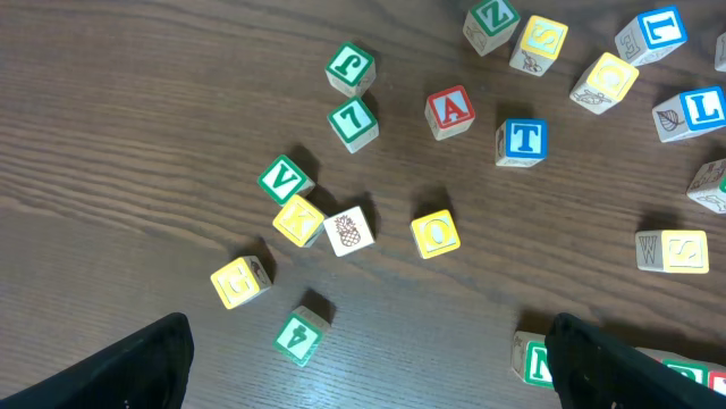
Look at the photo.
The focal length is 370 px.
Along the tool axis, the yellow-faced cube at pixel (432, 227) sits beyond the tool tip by 16.8 cm.
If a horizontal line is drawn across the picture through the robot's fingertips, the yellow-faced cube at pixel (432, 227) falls above it.
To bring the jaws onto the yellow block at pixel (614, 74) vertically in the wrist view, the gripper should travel 3.9 cm up.
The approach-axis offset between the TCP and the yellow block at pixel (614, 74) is 22.2 cm.
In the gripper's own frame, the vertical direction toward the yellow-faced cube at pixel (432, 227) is down.
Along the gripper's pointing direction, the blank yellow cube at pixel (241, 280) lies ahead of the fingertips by 15.6 cm.
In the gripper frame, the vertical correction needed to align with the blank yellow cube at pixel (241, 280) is 10.2 cm down.
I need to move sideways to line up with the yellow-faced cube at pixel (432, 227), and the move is 5.0 cm right.
